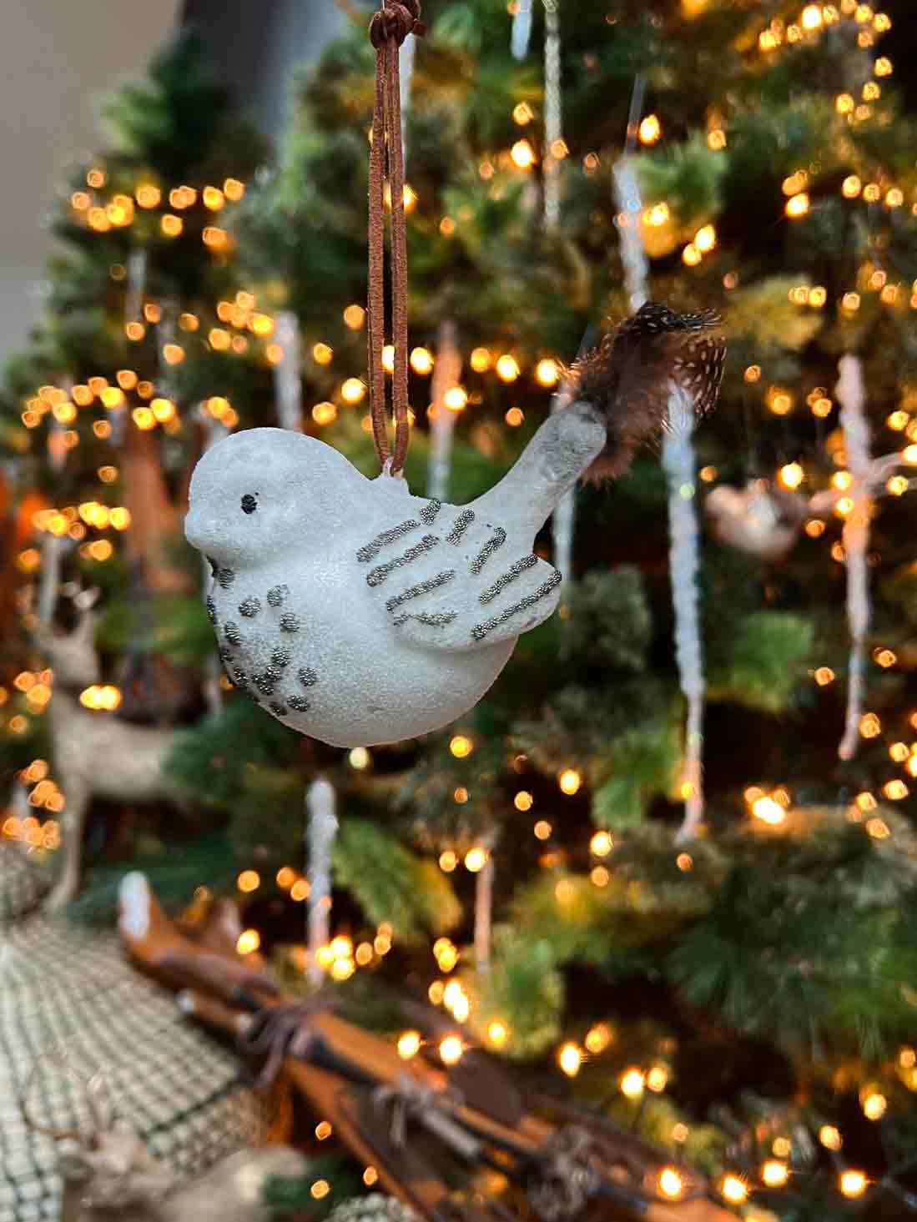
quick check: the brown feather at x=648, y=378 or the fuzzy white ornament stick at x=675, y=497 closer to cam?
the brown feather
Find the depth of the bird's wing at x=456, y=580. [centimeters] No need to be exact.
24 centimeters
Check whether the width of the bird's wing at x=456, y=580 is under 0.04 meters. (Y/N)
Y
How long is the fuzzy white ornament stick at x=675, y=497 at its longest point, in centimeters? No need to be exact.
24 centimeters
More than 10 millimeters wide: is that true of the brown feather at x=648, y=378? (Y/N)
Y
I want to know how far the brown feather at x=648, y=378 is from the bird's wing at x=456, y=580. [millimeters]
54 millimeters
